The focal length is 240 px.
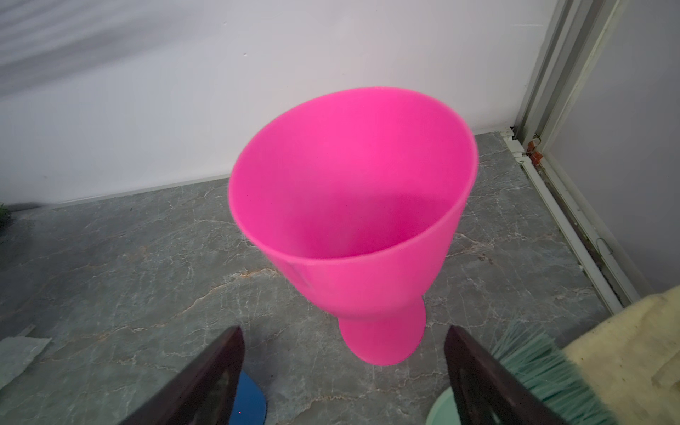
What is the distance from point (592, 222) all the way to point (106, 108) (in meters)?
0.606

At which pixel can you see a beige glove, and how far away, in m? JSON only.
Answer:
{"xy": [625, 350], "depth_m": 0.154}

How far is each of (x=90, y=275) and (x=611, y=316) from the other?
0.549 m

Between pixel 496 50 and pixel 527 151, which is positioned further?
pixel 527 151

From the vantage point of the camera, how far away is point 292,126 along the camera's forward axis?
0.352ft

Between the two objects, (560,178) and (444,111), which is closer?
(444,111)

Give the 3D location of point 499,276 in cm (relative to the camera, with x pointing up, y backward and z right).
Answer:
(-5.6, -20.3, 13.5)

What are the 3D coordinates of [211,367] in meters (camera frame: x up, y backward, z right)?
(-0.047, -0.075, -0.041)

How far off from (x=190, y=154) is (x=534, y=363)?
0.446 m

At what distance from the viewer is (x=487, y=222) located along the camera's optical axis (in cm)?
23.5

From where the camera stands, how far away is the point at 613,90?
229 mm

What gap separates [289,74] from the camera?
0.279m

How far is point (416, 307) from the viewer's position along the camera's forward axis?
19.9 cm

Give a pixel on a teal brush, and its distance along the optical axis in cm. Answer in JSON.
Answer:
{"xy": [544, 367], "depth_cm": 15.2}

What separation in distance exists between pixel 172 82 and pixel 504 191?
40.2 cm

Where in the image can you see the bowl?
(353, 207)

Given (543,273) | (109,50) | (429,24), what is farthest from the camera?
(109,50)

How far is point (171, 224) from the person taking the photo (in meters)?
0.341

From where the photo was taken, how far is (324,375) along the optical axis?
0.189m

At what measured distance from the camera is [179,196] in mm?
377
